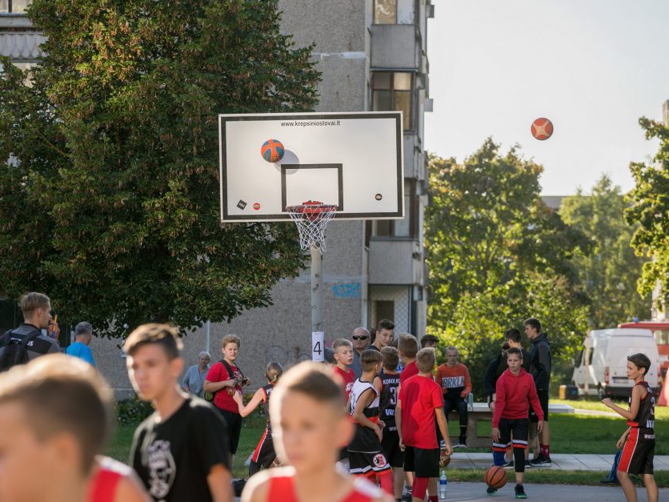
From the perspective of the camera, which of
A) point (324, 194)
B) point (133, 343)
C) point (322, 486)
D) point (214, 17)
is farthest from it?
point (214, 17)

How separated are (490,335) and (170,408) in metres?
42.3

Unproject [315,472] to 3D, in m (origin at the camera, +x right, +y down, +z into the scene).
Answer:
(-0.06, 0.73, 3.57)

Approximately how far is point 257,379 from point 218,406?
16.6m

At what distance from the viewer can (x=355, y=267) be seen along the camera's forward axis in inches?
1187

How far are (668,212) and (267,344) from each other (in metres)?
13.2

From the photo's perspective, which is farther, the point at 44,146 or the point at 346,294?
the point at 346,294

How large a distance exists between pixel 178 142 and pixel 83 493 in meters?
18.6

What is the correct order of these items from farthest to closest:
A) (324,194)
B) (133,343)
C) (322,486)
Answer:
(324,194), (133,343), (322,486)

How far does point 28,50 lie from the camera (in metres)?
28.6

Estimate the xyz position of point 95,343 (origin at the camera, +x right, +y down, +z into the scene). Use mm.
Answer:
(-6659, 2588, 30507)

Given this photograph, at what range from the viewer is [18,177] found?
69.4 ft

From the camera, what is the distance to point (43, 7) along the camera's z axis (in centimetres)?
2181

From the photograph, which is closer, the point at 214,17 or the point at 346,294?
the point at 214,17

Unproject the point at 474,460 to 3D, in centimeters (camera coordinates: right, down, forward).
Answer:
(232, 348, 1808)

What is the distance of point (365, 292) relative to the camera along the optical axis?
99.4 ft

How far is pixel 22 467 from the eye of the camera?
2.63 metres

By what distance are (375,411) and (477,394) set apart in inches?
889

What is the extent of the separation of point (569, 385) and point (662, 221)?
19461 mm

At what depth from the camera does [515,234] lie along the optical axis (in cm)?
4999

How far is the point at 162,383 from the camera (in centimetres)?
499

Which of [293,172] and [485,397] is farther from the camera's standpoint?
[485,397]

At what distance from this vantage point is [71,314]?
69.9 ft
